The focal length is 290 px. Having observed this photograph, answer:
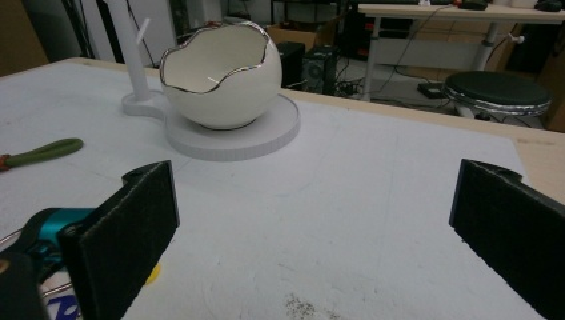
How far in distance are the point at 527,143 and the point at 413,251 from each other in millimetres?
277

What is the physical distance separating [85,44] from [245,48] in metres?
1.175

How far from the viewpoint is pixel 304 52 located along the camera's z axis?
1818 millimetres

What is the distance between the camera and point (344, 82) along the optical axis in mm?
2072

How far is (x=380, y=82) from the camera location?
7.354 feet

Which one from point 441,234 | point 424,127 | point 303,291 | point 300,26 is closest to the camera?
point 303,291

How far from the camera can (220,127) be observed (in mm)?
319

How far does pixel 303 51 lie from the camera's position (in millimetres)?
1802

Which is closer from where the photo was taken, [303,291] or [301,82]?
[303,291]

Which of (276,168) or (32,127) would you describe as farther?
(32,127)

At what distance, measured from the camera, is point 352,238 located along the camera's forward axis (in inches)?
8.73

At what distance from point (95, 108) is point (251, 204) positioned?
0.311 meters

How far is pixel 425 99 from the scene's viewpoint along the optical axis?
198.4cm

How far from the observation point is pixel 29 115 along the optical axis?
1.302ft

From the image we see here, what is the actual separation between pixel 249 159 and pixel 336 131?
0.116 metres

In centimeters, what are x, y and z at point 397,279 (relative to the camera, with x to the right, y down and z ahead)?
(7.7, 8.0, 19.3)

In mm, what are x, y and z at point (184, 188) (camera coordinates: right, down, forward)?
(-91, 27, 270)
